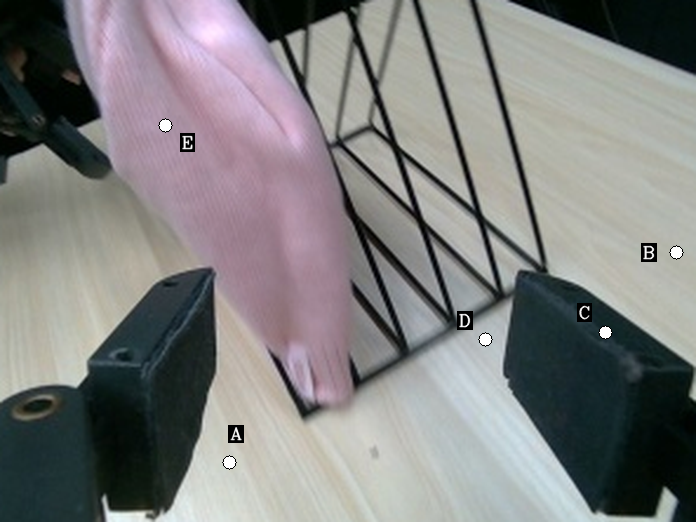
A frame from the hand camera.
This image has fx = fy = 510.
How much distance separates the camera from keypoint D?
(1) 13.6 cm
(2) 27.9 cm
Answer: 2
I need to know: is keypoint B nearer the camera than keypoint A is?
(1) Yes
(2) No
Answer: 2
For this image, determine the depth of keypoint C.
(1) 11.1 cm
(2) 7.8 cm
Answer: 2
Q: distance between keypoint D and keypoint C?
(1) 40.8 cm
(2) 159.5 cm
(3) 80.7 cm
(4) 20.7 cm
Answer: 4
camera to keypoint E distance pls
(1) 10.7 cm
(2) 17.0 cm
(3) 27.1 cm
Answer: 2
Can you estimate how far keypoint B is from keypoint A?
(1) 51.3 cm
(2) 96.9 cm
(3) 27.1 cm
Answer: 3
